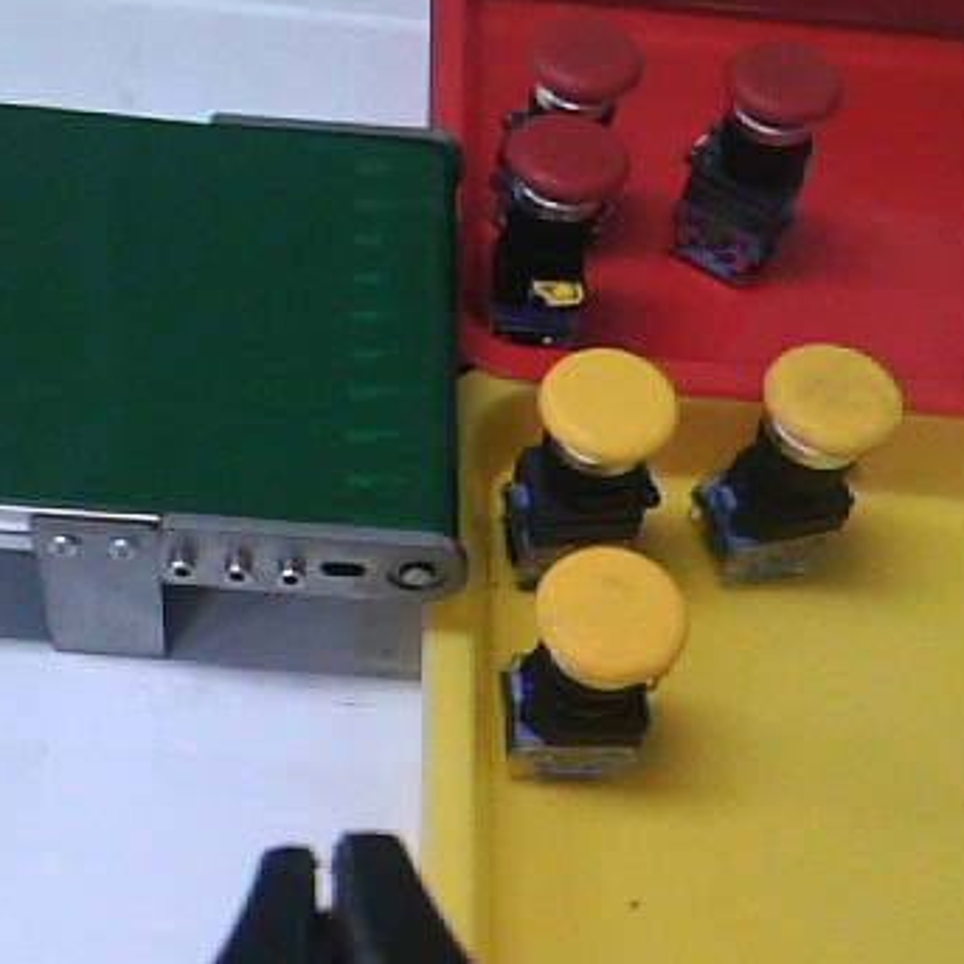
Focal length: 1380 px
Sliding the yellow button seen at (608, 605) over to the yellow tray seen at (878, 954) would move it in the image in this vertical direction: down.
compared to the yellow tray seen at (878, 954), the yellow button is more to the left in this shot.
